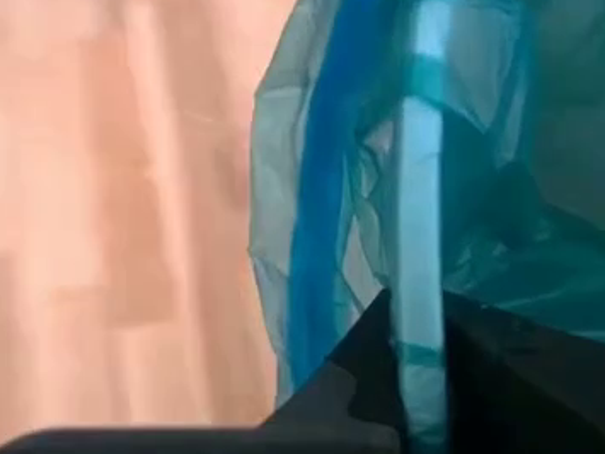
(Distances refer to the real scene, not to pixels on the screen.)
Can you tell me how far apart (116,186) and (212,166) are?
0.225 ft

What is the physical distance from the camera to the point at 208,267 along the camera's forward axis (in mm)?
379

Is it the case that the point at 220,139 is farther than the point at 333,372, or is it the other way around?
the point at 220,139

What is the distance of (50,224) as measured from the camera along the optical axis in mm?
400

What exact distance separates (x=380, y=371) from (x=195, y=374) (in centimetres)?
31.1

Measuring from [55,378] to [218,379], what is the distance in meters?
0.11

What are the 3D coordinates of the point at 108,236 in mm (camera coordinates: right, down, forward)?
(-132, 6, 393)

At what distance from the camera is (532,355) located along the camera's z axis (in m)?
0.06

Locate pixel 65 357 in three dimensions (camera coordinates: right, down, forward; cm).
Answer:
(-15.3, 8.4, 37.4)

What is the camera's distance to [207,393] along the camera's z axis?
0.36 metres

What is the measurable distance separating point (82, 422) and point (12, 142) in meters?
0.21

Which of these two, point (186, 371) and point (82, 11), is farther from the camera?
point (82, 11)

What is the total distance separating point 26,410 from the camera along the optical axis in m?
0.37

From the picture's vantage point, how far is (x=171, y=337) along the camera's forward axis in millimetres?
370

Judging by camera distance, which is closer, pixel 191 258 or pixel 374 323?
pixel 374 323

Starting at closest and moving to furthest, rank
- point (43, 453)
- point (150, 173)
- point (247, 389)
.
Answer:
point (43, 453), point (247, 389), point (150, 173)

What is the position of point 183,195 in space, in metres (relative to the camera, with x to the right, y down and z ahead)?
(-0.082, -0.022, 0.394)

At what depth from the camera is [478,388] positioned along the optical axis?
0.222 feet

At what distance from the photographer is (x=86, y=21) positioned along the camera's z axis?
1.446 ft

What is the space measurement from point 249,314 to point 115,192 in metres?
0.13

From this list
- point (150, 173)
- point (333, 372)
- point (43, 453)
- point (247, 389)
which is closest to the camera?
point (43, 453)

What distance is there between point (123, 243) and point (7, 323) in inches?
3.55

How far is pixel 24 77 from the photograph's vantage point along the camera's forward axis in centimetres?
43.3
